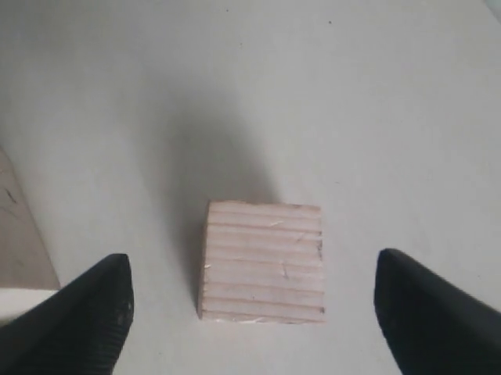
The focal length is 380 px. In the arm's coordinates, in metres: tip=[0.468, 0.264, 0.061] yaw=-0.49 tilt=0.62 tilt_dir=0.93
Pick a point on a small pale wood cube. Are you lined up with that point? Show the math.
Small pale wood cube: at (263, 267)
Going straight down, the gripper lands at: (240, 279)
Offset right in the picture ≈ 0.009 m
Offset up in the picture ≈ 0.005 m
Picture right, in the arm's axes = (cos(yaw), sin(yaw)) = (cos(-0.49), sin(-0.49)) = (0.882, -0.471)
Picture up, in the arm's axes = (-sin(yaw), cos(yaw)) = (0.471, 0.882)
Move = offset right × picture right + offset up × picture up = 0.009 × (0.882, -0.471) + 0.005 × (0.471, 0.882) = (0.010, 0.000) m
New position = tip + move = (0.468, 0.264) + (0.010, 0.000) = (0.478, 0.264) m
Length of the move = √(0.010² + 0.000²) = 0.010 m
Lined up (within 0.02 m)? 0.010 < 0.02, so yes
